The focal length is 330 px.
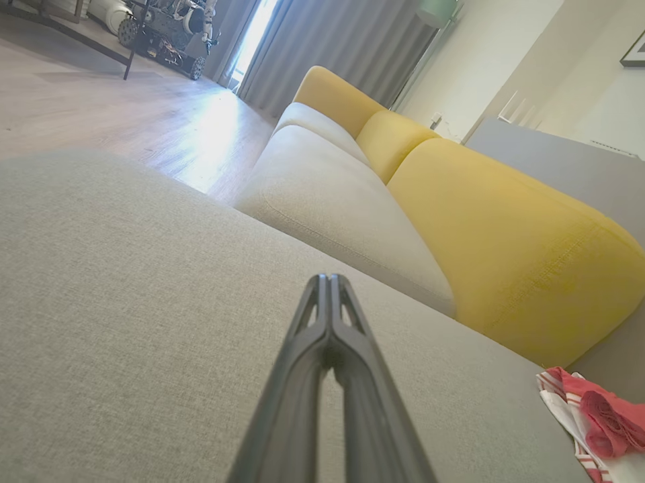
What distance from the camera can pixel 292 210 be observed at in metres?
0.662

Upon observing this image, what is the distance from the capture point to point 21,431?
0.484 feet

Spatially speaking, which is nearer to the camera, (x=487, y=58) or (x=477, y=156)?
(x=477, y=156)

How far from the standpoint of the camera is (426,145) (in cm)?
154.1

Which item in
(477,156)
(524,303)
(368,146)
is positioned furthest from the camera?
(368,146)

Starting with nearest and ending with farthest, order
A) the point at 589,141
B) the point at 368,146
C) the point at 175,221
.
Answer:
the point at 175,221 → the point at 589,141 → the point at 368,146

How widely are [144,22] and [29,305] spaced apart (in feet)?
10.622

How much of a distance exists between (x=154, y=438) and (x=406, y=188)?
1.424 meters

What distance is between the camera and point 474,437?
0.302 m

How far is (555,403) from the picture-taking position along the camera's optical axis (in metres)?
0.445

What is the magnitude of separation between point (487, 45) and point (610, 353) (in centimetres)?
215.4

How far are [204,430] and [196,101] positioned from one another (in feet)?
8.531

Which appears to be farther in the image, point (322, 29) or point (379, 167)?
point (322, 29)

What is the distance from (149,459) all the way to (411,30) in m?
3.999

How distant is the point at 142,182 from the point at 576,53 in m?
2.204

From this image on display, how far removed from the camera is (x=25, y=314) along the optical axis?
0.192 meters

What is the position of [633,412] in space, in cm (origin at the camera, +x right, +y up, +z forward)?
(41.7, -22.8, 40.4)

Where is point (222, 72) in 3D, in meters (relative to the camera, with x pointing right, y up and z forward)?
(-1.010, 1.713, 3.385)

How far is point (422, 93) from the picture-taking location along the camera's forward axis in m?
2.882

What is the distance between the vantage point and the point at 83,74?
1.633m

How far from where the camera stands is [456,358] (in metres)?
0.411

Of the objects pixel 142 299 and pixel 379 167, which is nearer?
pixel 142 299

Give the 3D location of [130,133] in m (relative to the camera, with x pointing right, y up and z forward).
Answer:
(-0.795, 0.449, 1.368)
